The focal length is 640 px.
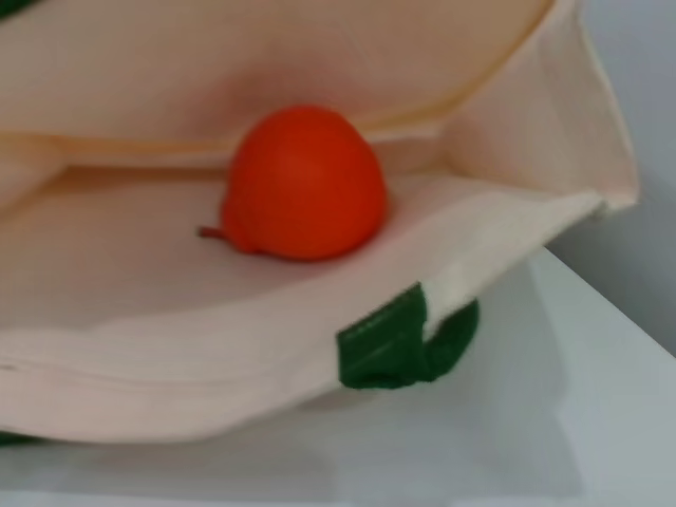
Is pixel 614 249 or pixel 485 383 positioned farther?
pixel 614 249

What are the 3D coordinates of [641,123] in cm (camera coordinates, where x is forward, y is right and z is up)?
(36.3, 16.7, 7.4)

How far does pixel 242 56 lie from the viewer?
0.295 m

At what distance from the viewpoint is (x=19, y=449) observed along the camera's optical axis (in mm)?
214

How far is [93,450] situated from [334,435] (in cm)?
8.1

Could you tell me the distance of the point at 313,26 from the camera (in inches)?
11.31

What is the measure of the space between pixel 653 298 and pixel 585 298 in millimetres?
90

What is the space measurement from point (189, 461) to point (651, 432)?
0.171 meters

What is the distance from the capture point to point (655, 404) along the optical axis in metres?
0.257

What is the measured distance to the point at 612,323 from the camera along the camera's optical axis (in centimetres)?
29.9

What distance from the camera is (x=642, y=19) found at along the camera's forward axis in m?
0.349

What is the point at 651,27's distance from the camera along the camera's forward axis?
0.346 metres

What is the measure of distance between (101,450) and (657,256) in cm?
30.6

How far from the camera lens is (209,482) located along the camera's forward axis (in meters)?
0.210

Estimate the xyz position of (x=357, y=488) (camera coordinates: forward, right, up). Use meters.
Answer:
(0.214, 0.004, -0.078)

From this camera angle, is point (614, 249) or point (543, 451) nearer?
point (543, 451)

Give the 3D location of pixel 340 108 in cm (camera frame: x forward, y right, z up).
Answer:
(32.9, -0.2, 7.6)

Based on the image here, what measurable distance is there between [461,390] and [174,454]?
0.109 meters

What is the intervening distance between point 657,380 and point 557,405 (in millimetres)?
51

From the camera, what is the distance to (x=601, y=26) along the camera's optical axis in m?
0.373
